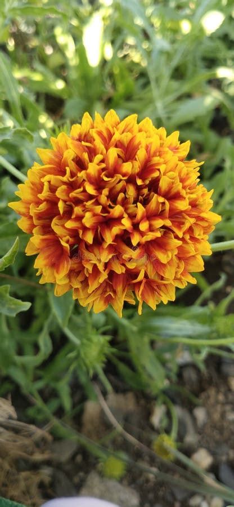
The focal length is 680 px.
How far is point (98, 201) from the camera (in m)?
0.186
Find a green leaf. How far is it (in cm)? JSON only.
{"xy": [175, 327], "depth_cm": 25.9}
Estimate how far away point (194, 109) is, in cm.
31.3
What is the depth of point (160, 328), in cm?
25.8
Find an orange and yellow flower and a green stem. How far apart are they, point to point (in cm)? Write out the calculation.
Orange and yellow flower: pixel (117, 213), depth ≈ 18.5 cm
Green stem: pixel (172, 416), depth ≈ 28.6 cm
Gap across the image ≈ 8.2 cm
Depth gap = 28.6 - 18.5 = 10.1 cm
Straight-line distance = sqrt(gap across the image^2 + depth gap^2) = sqrt(8.2^2 + 10.1^2) = 13.0 cm
